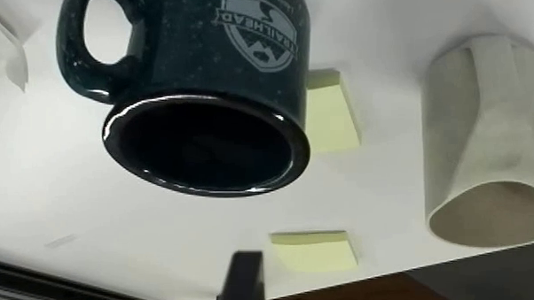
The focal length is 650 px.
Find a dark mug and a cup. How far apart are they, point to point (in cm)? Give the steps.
Dark mug: pixel (203, 85), depth: about 28.6 cm
Cup: pixel (490, 136), depth: about 32.7 cm
Offset across the image: about 13.8 cm
Depth offset = 32.7 - 28.6 = 4.1 cm
Total distance = sqrt(offset across the image^2 + depth offset^2) = sqrt(13.8^2 + 4.1^2) = 14.4 cm
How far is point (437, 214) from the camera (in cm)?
38.2
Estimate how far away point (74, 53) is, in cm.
29.4
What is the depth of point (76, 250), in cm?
70.3
